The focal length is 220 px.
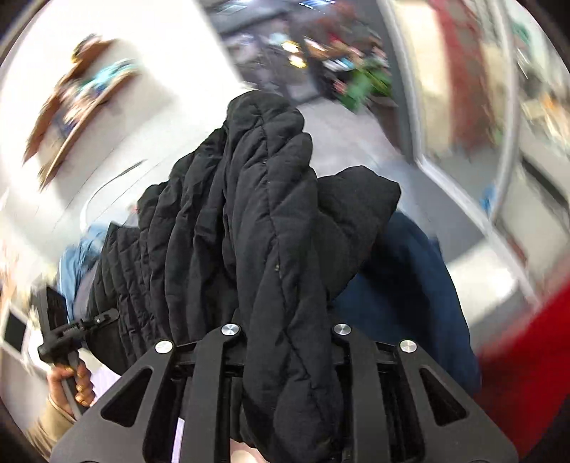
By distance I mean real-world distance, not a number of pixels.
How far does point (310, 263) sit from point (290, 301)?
1.8cm

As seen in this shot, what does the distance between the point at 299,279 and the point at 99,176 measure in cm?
168.0

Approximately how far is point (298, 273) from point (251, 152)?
0.07 meters

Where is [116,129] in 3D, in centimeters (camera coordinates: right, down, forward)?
(-103.9, -64.6, 95.1)

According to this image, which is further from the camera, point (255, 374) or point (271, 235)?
point (271, 235)

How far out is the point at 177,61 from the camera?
32.08 inches

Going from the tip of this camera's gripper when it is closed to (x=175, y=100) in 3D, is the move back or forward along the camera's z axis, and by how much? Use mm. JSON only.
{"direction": "forward", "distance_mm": 833}

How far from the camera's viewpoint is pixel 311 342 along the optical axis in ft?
0.22

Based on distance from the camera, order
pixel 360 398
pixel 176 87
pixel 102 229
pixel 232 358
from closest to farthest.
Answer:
pixel 360 398 → pixel 232 358 → pixel 176 87 → pixel 102 229

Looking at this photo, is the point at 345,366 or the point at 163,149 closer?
the point at 345,366

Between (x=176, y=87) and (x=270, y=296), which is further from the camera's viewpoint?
(x=176, y=87)

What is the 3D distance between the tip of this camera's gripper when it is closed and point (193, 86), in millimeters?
1270

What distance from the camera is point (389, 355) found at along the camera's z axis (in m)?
0.07

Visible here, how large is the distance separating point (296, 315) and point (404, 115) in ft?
5.82

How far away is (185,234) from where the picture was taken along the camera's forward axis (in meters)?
0.15

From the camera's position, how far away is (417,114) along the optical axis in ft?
3.81

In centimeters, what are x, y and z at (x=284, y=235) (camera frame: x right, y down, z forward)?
(0.0, 0.1, 8.4)

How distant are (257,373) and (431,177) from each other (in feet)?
6.27

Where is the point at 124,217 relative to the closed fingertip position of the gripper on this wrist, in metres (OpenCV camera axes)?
(-1.189, -0.151, 1.196)

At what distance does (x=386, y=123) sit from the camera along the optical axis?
1814 millimetres

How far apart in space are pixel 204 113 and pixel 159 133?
30.9cm

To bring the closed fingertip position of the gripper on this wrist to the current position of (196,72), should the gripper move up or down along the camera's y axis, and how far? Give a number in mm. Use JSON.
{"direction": "up", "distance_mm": 910}

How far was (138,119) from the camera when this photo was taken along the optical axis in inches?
38.01

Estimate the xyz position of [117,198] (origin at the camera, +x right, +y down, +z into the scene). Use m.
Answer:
(-1.186, -0.245, 1.225)

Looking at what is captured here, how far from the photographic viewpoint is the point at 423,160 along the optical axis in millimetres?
1441

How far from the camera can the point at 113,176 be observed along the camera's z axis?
1.12 meters

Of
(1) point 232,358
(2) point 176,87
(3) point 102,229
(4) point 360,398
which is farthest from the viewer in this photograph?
(3) point 102,229
